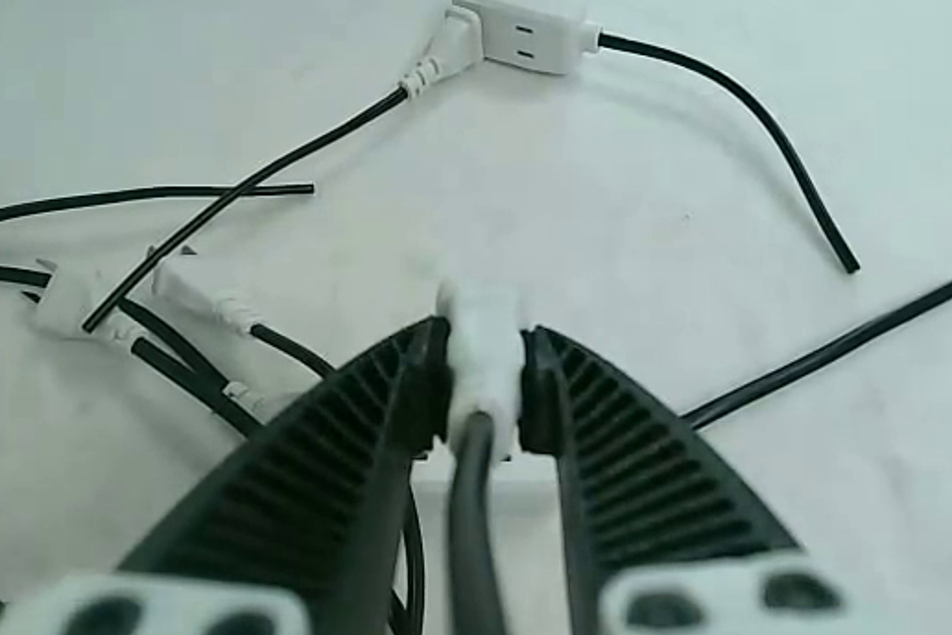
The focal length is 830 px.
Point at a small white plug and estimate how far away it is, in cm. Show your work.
Location: (484, 347)
Endpoints: (452, 373), (520, 370)
Size in pixels = sqrt((520 - 452)**2 + (373 - 370)**2) = 68 px
Actual size ~ 1.1 cm
Distance = focal length * actual size / size in pixels = 830 * 1.1 / 68 = 13.4 cm
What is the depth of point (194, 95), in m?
0.314
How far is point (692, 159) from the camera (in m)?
0.289
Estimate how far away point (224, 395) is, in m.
0.238
